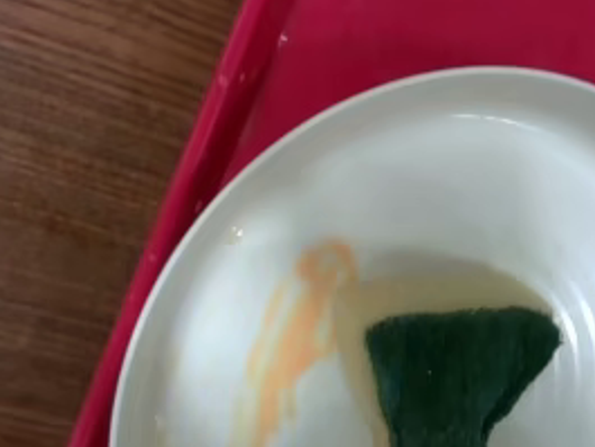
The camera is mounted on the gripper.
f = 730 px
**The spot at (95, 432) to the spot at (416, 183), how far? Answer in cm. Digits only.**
10.4

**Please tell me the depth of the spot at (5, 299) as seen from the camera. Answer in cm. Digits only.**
17.4

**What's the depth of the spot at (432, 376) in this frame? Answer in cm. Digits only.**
20.0

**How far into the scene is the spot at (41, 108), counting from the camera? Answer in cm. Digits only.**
16.9

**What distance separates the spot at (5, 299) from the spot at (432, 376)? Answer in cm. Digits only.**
11.2

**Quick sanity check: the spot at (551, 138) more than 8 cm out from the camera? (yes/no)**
yes

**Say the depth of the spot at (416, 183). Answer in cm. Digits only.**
19.1

